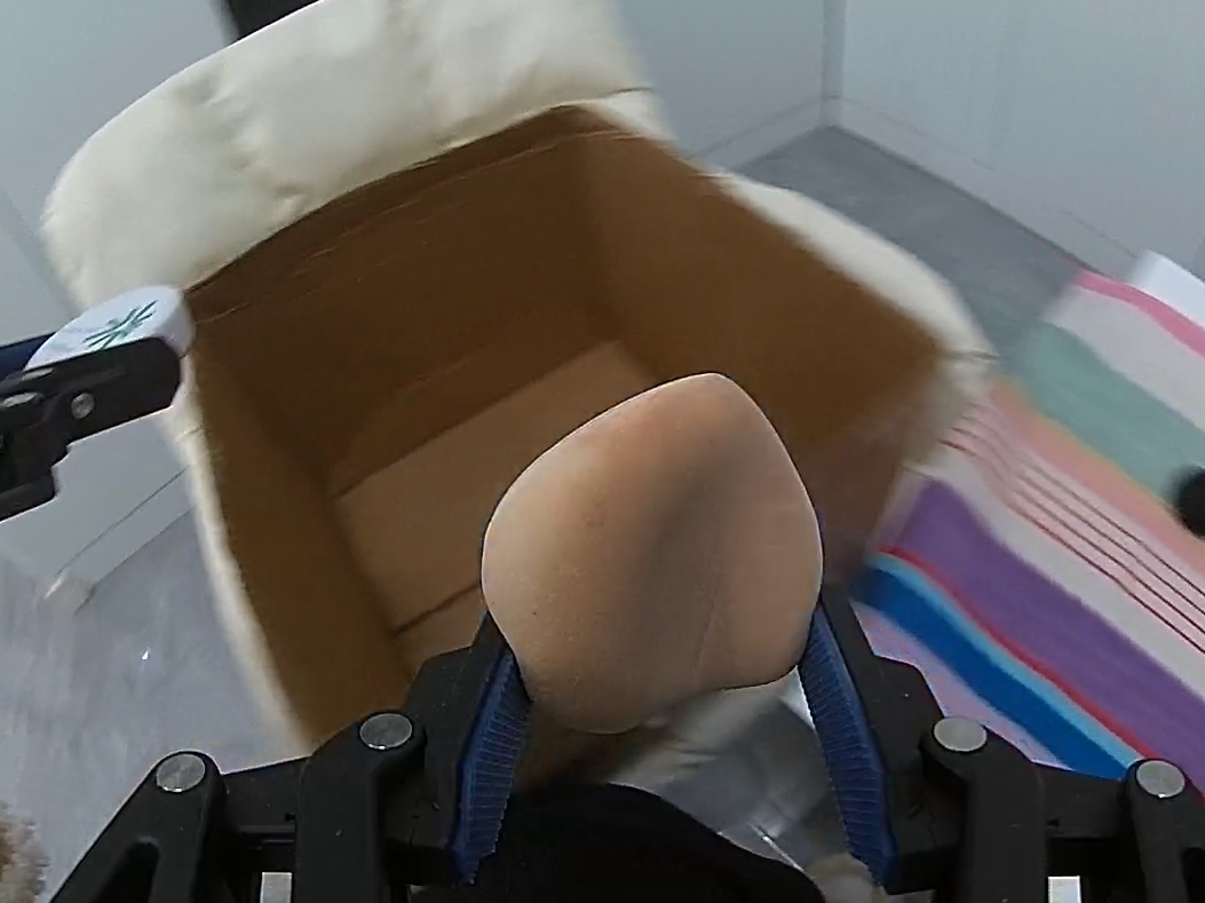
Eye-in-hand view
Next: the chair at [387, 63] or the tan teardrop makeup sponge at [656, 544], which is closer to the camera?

The tan teardrop makeup sponge is nearer.

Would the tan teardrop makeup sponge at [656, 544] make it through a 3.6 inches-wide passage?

yes

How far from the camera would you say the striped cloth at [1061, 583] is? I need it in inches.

15 inches.

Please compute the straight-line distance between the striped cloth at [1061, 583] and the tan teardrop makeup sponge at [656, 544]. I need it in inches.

They're about 15 inches apart.

